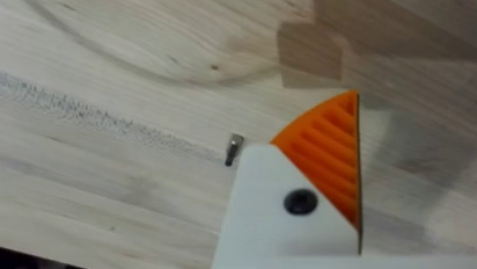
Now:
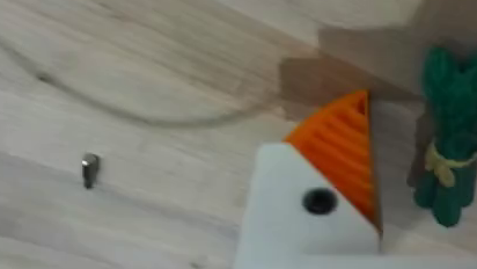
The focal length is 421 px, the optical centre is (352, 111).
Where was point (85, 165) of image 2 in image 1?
[233, 144]
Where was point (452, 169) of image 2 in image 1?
out of view
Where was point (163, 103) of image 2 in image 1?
[318, 92]
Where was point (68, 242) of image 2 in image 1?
[190, 212]
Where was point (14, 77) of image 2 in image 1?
[190, 64]
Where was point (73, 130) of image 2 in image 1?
[228, 113]
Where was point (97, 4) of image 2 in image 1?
[287, 3]
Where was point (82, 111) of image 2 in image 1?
[242, 97]
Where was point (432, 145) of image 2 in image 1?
out of view
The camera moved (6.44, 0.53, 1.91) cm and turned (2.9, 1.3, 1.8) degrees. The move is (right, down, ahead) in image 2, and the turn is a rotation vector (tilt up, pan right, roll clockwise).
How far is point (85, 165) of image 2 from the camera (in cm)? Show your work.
Same point in image 1: (233, 144)
Lens distortion: small
Without the rotation = (233, 144) rotated by (-2.9, -1.3, -1.8) degrees = (223, 170)
Shift in x = 223 - 85 = 138 px
Pixels from centre = 223 - 352 = -129 px
Depth = (focal length · move right - pixels from centre · move ahead) / shift = (421 · 6.44 - (-129) · 1.91) / 138 = (2711.24 - (-246.39)) / 138 = 2957.63 / 138 = 21.4 cm
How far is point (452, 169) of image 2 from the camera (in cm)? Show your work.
Same point in image 1: out of view, so can't triangulate
Depth by eye ≈ 18.5 cm
